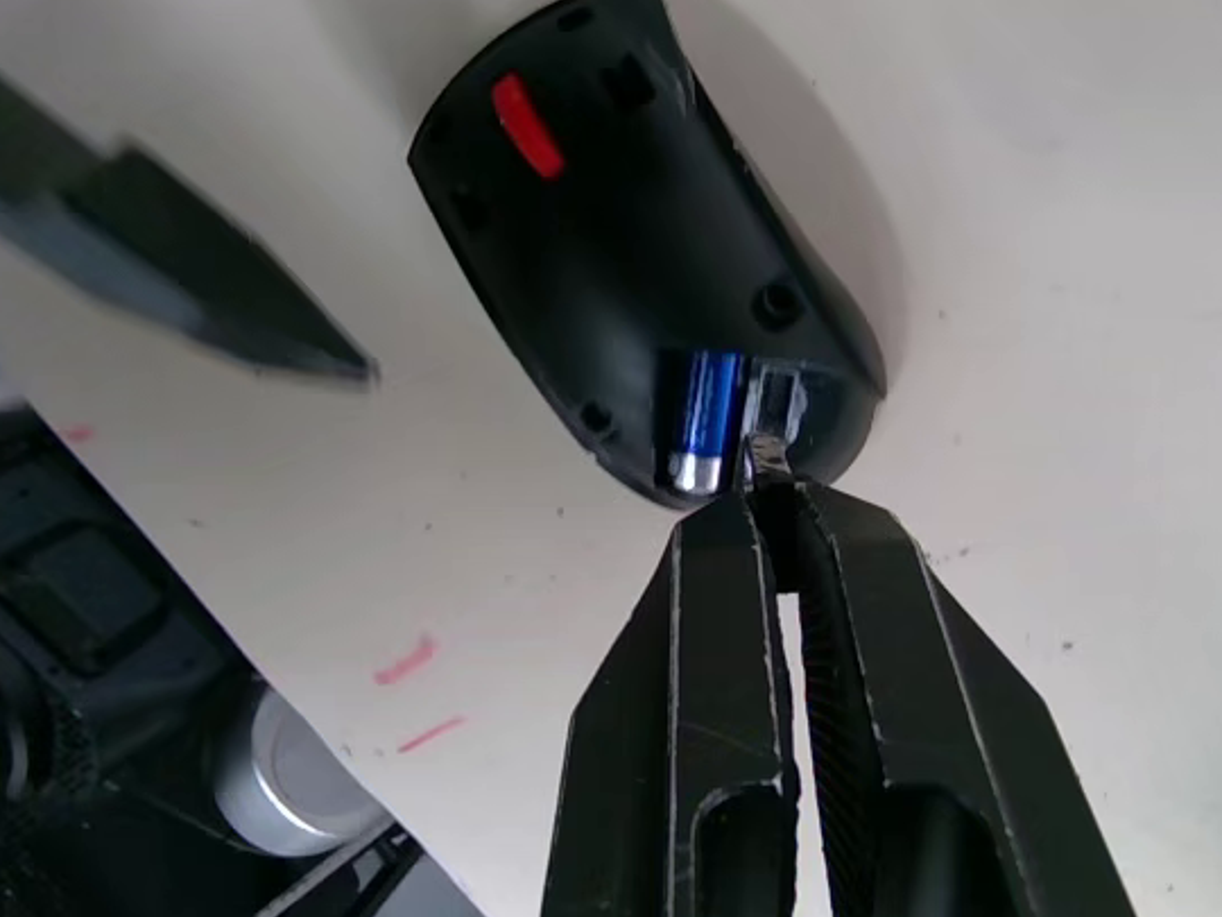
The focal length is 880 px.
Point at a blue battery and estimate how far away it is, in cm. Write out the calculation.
Pixel: (702, 433)
Edges: (690, 494), (718, 354)
Apparent size = sqrt((718 - 690)^2 + (494 - 354)^2) = 143 px
True size: about 2.8 cm
Depth = focal length * true size / apparent size = 880 * 2.8 / 143 = 17.2 cm
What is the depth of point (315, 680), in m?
0.233
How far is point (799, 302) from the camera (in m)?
0.156
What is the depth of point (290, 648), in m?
0.230
